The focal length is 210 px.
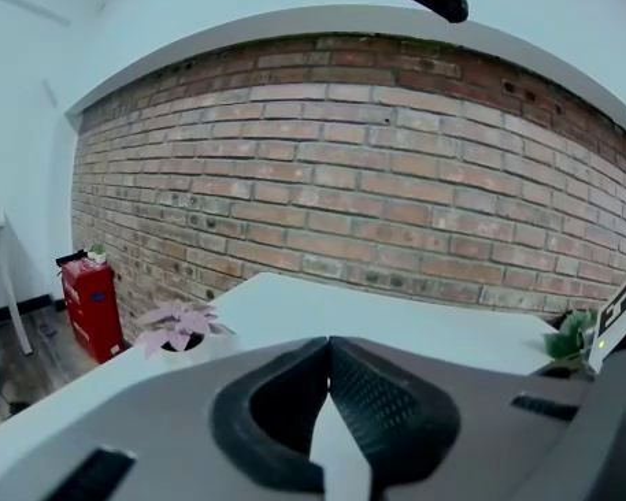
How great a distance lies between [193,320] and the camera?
0.18 m

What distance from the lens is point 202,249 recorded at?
629 mm

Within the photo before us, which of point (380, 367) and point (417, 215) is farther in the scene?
point (417, 215)

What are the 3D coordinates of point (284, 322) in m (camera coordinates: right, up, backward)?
(-0.049, -0.121, -0.338)

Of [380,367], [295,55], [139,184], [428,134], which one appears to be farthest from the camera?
[139,184]

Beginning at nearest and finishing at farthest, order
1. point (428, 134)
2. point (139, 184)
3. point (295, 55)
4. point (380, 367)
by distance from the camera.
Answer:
point (380, 367), point (428, 134), point (295, 55), point (139, 184)

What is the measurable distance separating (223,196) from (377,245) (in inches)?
18.01

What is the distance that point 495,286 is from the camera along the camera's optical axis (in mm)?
423

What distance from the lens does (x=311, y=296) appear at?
1.487 feet

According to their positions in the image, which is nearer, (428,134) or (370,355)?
(370,355)

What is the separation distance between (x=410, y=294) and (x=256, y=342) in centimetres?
38.6

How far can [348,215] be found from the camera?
496mm

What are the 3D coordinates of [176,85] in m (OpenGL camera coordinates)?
(-0.534, 0.616, -0.575)

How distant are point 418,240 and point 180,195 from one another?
2.433ft

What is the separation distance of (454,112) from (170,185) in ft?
2.93

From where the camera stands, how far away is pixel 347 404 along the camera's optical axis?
9.0cm

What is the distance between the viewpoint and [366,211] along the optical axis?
1.579ft

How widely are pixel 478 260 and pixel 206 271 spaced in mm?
789

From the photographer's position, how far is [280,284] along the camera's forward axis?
0.49 meters

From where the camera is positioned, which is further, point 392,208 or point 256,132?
point 256,132

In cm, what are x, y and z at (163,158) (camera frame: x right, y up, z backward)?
(-55.0, 32.8, -62.8)

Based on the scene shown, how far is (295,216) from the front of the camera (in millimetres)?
530

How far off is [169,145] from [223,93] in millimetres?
277
